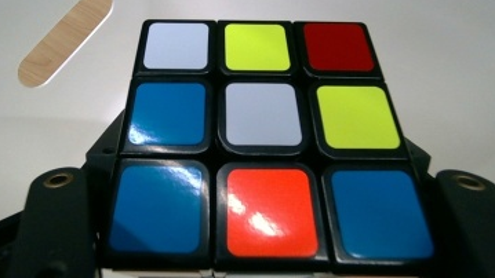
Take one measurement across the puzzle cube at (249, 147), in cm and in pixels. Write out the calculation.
Physical size ≈ 5.2 cm
Endpoints: (119, 147), (406, 147)
Size in pixels = 406 - 119 = 287 px
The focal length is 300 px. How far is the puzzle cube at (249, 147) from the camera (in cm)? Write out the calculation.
Depth = focal length * physical size / size in pixels = 300 * 5.2 / 287 = 5.4 cm
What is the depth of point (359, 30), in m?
0.07
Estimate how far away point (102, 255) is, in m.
0.04
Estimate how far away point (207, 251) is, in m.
0.04
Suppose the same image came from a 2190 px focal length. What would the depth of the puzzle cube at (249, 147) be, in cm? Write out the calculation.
Depth = focal length * physical size / size in pixels = 2190 * 5.2 / 287 = 39.7 cm
